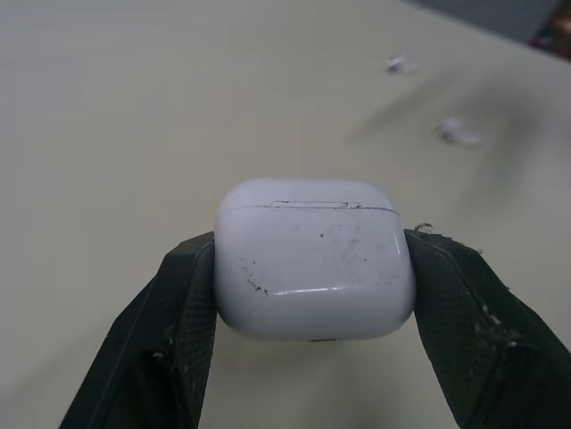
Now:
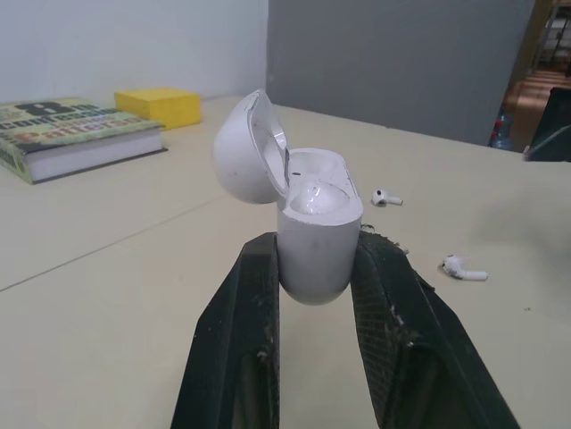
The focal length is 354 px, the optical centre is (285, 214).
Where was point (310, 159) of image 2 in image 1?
moved
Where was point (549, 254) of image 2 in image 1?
[558, 142]
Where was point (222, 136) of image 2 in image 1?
moved
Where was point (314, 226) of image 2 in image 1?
moved
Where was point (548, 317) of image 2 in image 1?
[534, 186]
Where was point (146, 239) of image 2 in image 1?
[165, 45]
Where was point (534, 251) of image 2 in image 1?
[545, 137]
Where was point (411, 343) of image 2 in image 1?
on the gripper
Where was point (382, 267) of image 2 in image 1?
on the gripper
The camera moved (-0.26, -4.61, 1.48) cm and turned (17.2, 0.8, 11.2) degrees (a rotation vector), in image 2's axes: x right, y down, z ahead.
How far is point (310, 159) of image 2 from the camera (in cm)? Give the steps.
In image 1: it moved, so can't triangulate
Depth: about 10.5 cm
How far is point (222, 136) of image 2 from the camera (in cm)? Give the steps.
In image 1: it moved, so can't triangulate
Depth: about 7.5 cm
